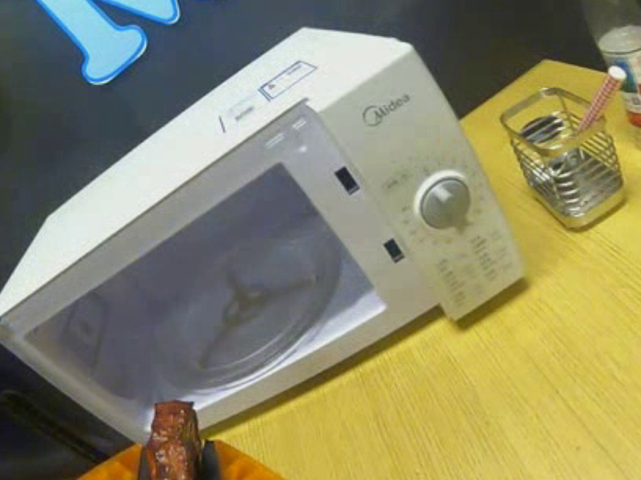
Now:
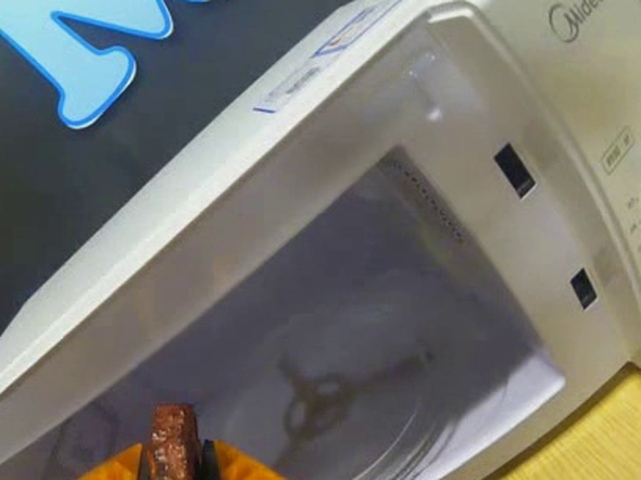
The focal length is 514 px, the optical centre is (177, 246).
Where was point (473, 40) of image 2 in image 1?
[320, 121]
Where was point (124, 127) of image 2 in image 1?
[133, 87]
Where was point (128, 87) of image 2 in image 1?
[139, 57]
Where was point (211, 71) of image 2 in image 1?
[204, 54]
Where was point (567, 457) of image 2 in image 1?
[384, 351]
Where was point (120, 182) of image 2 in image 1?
[124, 129]
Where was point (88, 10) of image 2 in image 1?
out of view
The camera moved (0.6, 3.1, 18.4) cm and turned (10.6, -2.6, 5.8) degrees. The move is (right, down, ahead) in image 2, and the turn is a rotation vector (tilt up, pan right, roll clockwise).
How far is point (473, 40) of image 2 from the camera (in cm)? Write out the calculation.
Same point in image 1: (320, 121)
Lens distortion: too large to triangulate
Depth by eye ≈ 11.1 cm
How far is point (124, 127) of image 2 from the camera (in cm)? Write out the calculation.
Same point in image 1: (133, 87)
Lens distortion: too large to triangulate
Depth by eye ≈ 53.4 cm
